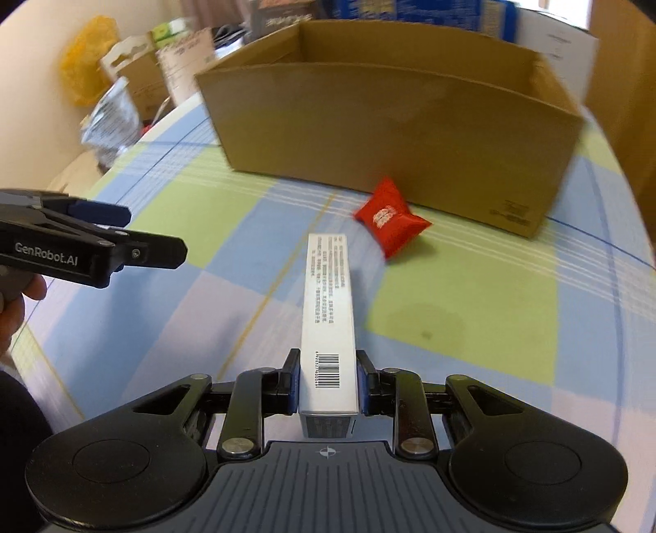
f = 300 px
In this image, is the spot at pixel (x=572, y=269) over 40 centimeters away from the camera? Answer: no
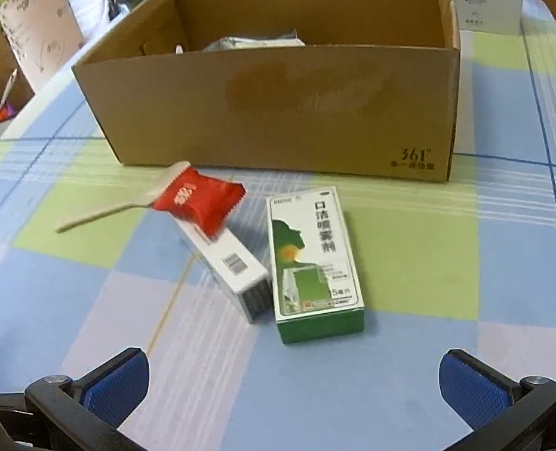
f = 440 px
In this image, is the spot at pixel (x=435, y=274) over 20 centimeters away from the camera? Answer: yes
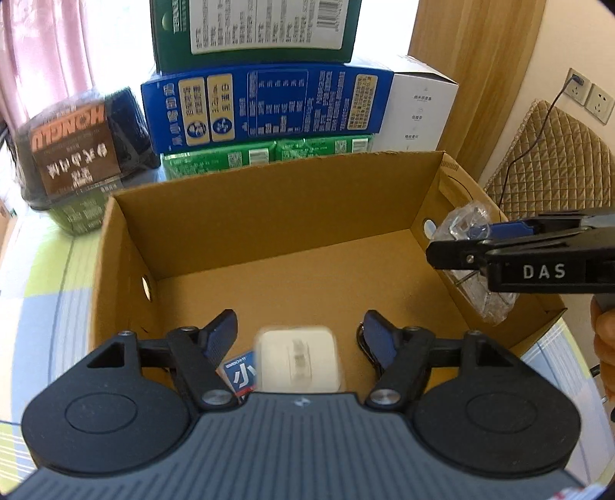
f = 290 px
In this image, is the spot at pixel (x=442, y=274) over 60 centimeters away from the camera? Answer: no
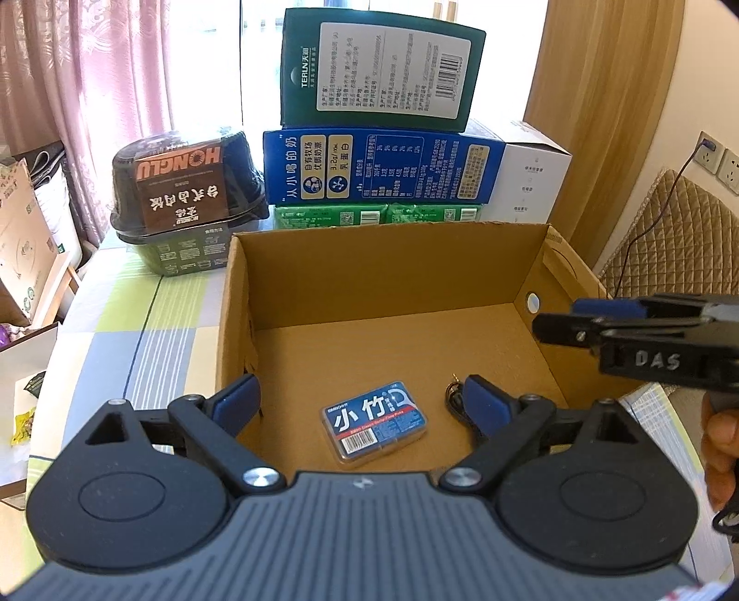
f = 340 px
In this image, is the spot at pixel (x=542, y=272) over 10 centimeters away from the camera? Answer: yes
